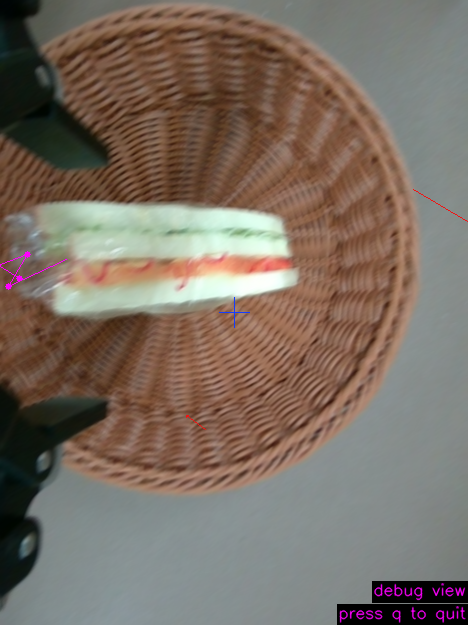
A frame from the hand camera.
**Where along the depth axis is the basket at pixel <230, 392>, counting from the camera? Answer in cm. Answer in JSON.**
{"result_cm": 28}

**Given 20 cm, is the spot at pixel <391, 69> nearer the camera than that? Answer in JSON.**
{"result": false}

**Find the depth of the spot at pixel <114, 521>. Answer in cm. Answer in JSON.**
{"result_cm": 30}

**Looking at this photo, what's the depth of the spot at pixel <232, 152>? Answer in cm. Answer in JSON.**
{"result_cm": 27}

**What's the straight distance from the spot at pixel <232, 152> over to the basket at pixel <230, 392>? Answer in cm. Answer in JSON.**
{"result_cm": 17}

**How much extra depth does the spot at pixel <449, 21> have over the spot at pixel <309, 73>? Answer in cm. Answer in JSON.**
{"result_cm": 5}

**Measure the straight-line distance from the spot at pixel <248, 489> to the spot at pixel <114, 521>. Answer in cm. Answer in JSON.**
{"result_cm": 11}

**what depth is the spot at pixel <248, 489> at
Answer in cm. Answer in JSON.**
{"result_cm": 29}

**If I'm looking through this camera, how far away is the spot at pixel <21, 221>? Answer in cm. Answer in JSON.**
{"result_cm": 16}

